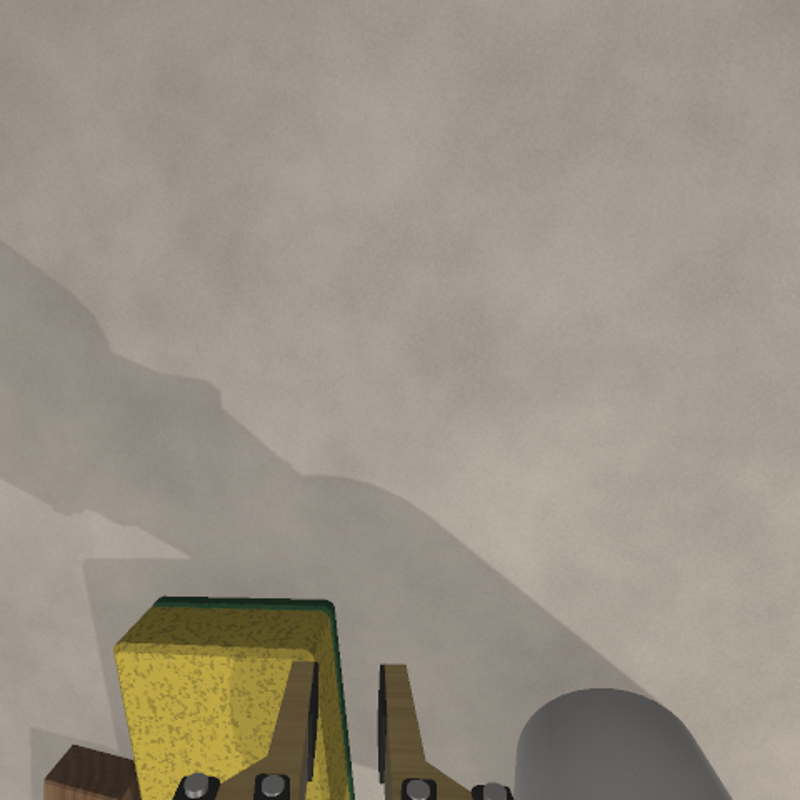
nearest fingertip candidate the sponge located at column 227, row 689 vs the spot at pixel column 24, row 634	The sponge located at column 227, row 689.
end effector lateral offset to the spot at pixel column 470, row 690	Right 40 mm.
